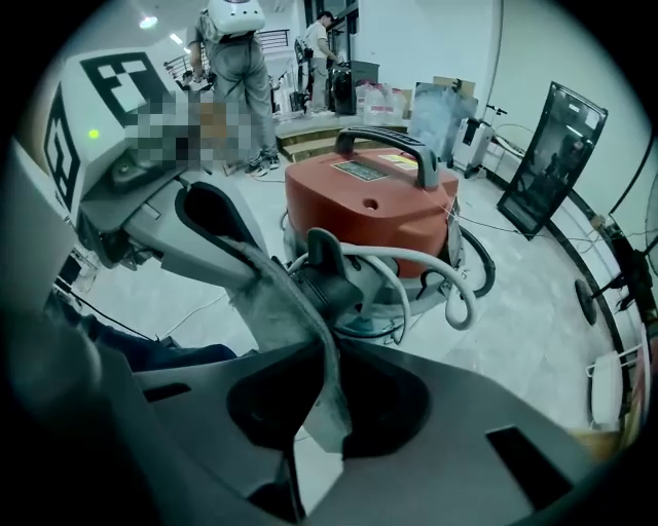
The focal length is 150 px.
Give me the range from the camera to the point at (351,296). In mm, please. Maybe 132 mm.
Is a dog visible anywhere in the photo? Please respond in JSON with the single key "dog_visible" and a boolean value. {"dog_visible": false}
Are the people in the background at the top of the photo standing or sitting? The people in the background are standing.
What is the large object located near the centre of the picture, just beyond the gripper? A red machine with a dark carrying handle
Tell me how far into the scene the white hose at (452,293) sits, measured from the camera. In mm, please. Maybe 139 mm.
